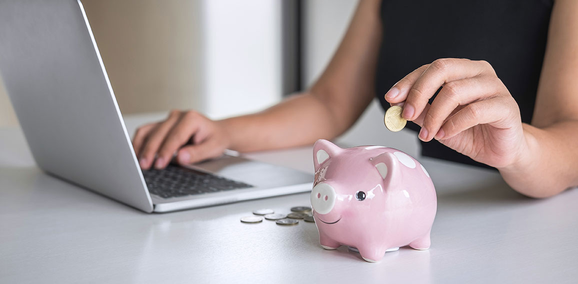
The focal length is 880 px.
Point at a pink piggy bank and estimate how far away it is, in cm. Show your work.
Location: (371, 199)
Endpoints: (315, 175), (431, 226)
Span in the image = √((431 - 315)² + (226 - 175)²) = 127 px
Actual span ≈ 10.4 cm
Distance = focal length · actual span / span in the image = 880 · 10.4 / 127 = 72.1 cm
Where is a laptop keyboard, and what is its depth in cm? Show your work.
Location: (186, 183)
Endpoints: (145, 180), (252, 186)
Span in the image = √((252 - 145)² + (186 - 180)²) = 107 px
Actual span ≈ 11.8 cm
Distance = focal length · actual span / span in the image = 880 · 11.8 / 107 = 97.0 cm
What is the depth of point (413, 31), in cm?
130.3
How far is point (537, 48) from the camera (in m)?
1.11
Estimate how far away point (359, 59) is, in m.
1.41
